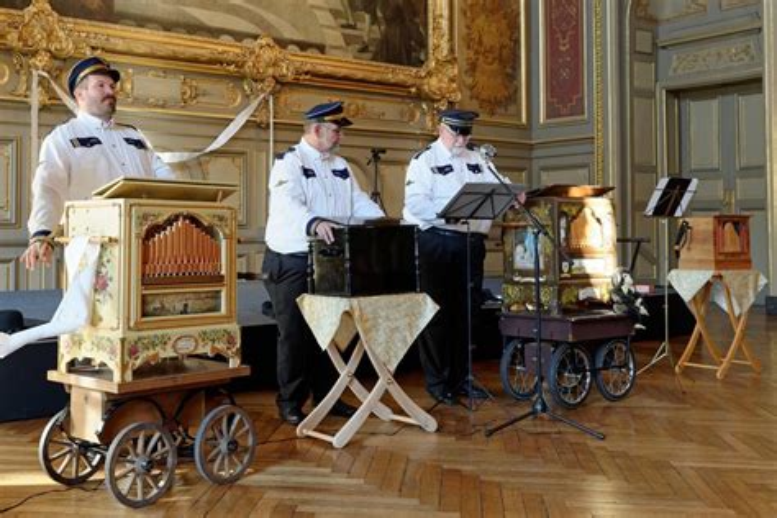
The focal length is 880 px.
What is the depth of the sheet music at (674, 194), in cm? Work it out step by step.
Endpoints: (644, 215), (697, 179)
True span ~ 40.9 cm
Apparent span = sqrt((697 - 644)**2 + (215 - 179)**2) = 64 px
Depth = focal length * true span / apparent span = 880 * 40.9 / 64 = 562.4 cm
